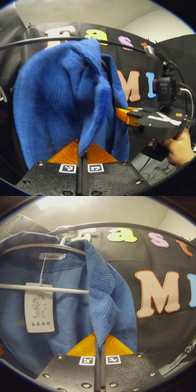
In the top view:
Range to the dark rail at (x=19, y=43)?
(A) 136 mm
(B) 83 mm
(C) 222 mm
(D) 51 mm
(A) 136 mm
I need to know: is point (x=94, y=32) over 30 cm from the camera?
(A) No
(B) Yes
(B) Yes
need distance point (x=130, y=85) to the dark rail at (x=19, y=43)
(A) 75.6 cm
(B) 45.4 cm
(A) 75.6 cm
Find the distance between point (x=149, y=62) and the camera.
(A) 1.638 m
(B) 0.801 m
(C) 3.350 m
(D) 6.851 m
(B) 0.801 m
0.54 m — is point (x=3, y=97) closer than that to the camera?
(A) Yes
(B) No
(A) Yes
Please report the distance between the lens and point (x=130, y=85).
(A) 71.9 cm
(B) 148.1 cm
(A) 71.9 cm
